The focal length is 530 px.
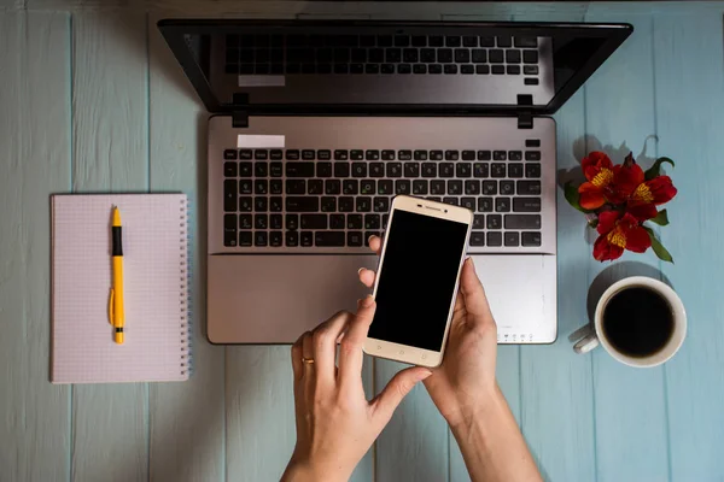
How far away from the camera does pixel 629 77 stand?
32.7 inches

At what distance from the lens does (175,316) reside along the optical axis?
792 millimetres

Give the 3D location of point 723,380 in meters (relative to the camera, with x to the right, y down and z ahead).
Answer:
(0.56, 0.22, 0.82)

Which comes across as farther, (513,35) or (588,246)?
(588,246)

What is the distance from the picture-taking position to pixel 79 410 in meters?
0.80

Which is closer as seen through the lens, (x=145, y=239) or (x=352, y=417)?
(x=352, y=417)

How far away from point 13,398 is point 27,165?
0.36 meters

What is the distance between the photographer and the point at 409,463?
0.81 meters

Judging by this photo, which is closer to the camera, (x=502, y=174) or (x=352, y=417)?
(x=352, y=417)

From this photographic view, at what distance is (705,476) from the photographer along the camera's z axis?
81 centimetres

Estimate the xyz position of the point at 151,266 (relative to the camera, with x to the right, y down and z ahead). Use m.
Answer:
(-0.32, 0.04, 0.80)

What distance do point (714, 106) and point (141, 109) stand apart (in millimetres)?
899

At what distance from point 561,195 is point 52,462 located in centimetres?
88

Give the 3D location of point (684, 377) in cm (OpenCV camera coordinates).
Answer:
(50, 21, 81)

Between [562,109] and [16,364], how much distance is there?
0.93 meters

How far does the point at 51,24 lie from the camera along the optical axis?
2.70ft

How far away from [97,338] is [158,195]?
0.76 ft

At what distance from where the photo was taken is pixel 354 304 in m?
0.77

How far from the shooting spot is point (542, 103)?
77 centimetres

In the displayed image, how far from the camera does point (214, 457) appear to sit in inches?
31.8

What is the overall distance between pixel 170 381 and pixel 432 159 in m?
0.52
